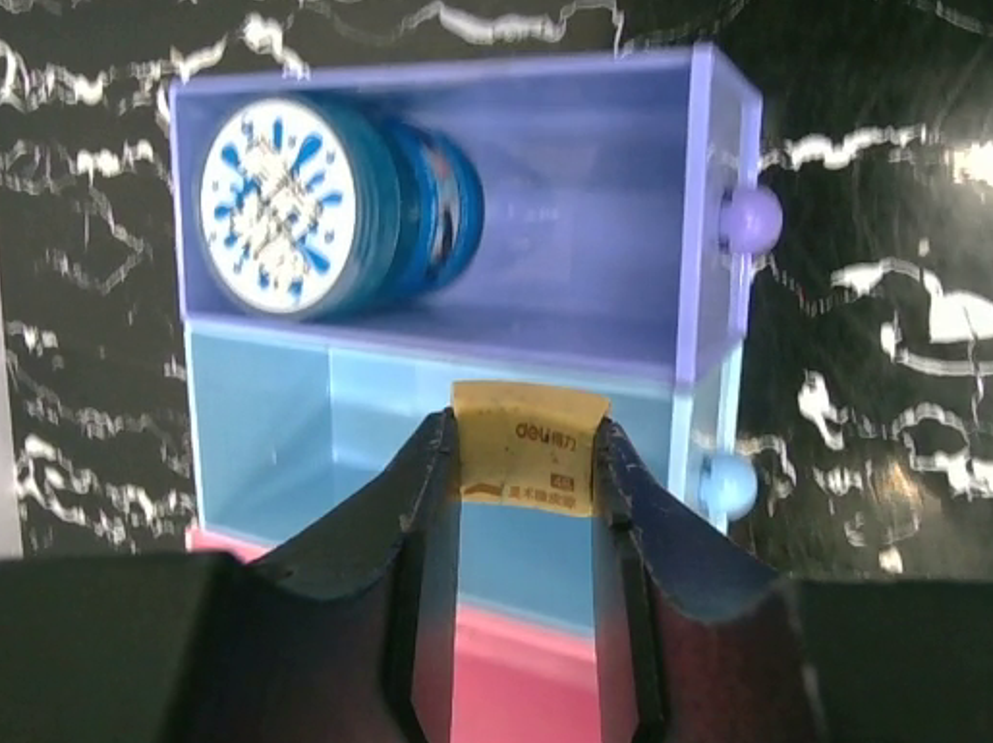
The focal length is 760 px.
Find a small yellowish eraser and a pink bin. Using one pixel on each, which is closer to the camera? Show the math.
Small yellowish eraser: at (534, 419), depth ≈ 13.7 cm
Pink bin: at (539, 682), depth ≈ 29.0 cm
Compare the depths: 13.7 < 29.0
Answer: small yellowish eraser
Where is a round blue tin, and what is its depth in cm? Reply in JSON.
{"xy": [310, 215], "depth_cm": 21.1}
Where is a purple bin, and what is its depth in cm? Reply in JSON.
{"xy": [694, 217], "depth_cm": 16.4}
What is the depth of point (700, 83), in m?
0.160
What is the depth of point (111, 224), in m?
0.355
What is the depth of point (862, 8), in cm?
21.1
